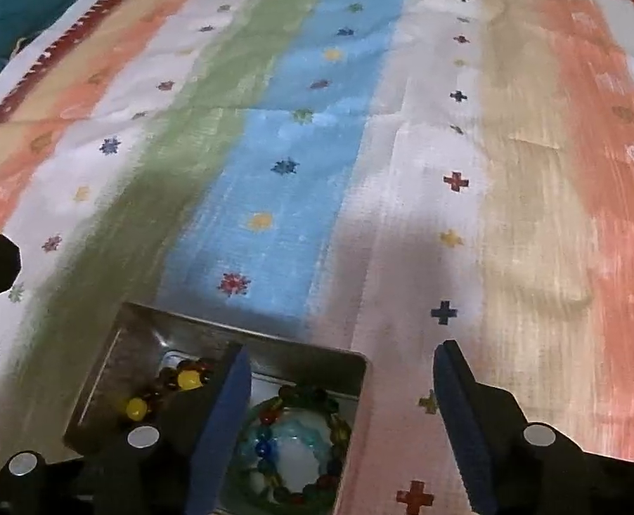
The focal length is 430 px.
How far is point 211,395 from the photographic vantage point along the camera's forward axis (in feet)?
0.31

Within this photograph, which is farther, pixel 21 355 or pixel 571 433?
pixel 21 355

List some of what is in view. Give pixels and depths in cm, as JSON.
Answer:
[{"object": "metal tin", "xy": [119, 347], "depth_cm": 22.4}]

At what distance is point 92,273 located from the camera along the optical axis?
12.29 inches

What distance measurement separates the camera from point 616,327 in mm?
239

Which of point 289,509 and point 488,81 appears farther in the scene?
point 488,81

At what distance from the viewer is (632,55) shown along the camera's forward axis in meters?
0.41

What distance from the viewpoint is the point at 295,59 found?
17.48 inches

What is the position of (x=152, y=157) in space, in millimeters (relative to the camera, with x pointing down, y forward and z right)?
(-93, 382, -156)

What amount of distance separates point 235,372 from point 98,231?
288 mm

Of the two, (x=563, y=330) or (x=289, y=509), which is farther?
(x=563, y=330)

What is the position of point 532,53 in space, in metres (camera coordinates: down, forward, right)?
(-0.233, 0.409, 0.242)

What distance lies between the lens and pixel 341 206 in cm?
32.2

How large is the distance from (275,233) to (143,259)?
0.10m

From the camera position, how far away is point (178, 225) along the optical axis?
33.3cm

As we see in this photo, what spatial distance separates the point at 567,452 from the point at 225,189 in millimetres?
323

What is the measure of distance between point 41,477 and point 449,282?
0.25 metres

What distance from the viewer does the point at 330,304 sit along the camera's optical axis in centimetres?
28.0
